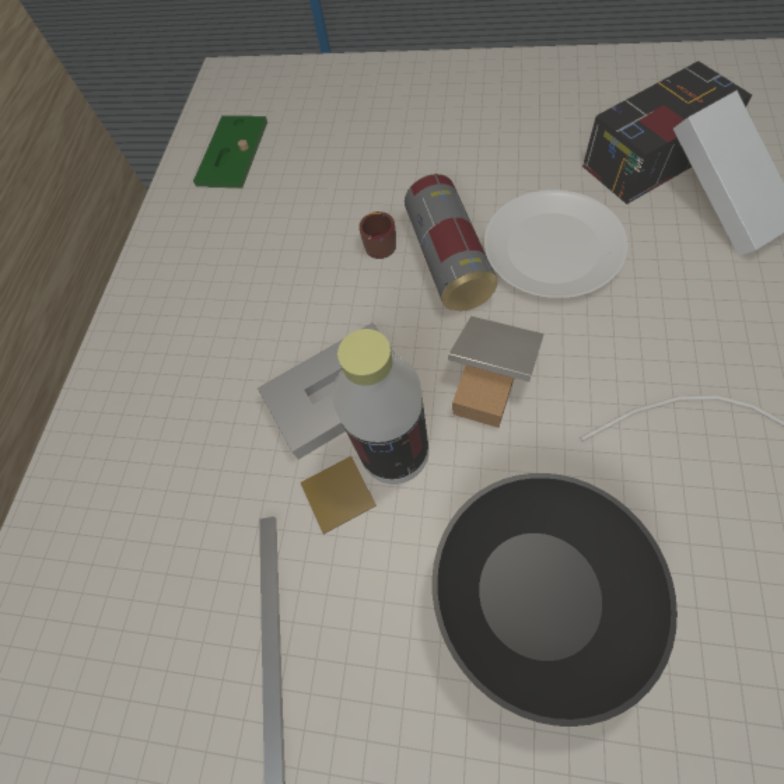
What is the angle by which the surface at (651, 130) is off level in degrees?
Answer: 0
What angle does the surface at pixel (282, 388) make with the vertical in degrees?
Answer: 90
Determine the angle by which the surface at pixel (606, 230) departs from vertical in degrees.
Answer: 68
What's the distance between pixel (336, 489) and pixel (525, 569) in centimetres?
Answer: 16.0
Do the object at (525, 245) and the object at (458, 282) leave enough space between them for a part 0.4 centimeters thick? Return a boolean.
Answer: true
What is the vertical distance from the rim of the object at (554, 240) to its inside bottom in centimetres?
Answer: 0.9
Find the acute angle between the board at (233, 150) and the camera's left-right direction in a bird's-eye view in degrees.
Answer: 81
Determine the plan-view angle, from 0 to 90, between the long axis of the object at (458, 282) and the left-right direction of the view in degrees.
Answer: 75
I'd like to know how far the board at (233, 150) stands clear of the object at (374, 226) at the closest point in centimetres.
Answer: 17.3
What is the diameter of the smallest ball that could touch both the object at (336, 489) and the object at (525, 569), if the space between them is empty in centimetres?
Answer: 7.8
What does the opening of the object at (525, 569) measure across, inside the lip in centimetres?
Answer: 14.5
